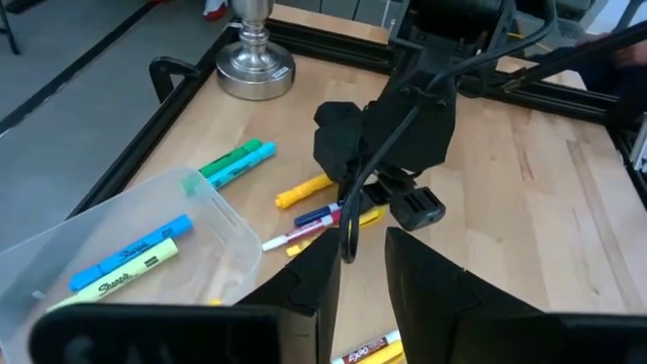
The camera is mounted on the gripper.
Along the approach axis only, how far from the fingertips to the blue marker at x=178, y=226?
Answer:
0.226 m
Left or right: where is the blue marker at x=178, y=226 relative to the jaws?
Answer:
Left
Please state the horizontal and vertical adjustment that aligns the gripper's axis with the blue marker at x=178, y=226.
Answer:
0.175 m left, 0.111 m down
